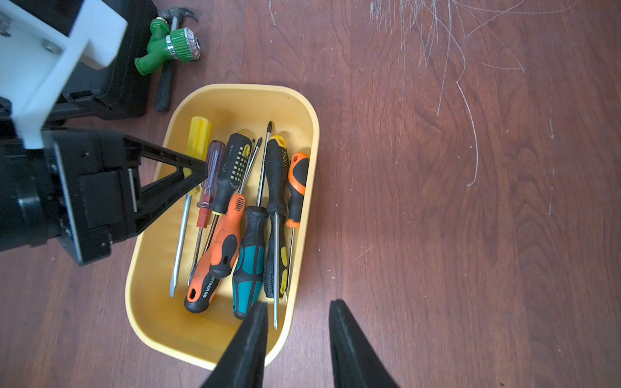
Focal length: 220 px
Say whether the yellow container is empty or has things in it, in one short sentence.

The yellow container has things in it.

Which direction, left or right, aligns the end effector with the orange-and-black screwdriver at pixel (215, 254)?

To grasp the orange-and-black screwdriver at pixel (215, 254), the jaws have to slide left.

teleop check: sideways distance from claw to the teal-and-black screwdriver at pixel (250, 268)?

Lining my fingers up with the teal-and-black screwdriver at pixel (250, 268) takes a sideways move of 0.053 meters left.

How far should I advance the hand so its fingertips are level with the teal-and-black screwdriver at pixel (250, 268)?

The axial distance from the jaws to the teal-and-black screwdriver at pixel (250, 268) is 0.102 meters.

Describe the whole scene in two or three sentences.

A yellow tray holding several screwdrivers with differently coloured handles sits on a dark reddish-brown wood-grain surface. A black robotic gripper reaches in from the left over the tray, and more black gripper fingers show at the bottom edge. A hammer and a green fitting lie beside a black case at the top left, and pale, thin strands are scattered near the top right.

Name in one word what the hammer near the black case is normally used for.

Pounding

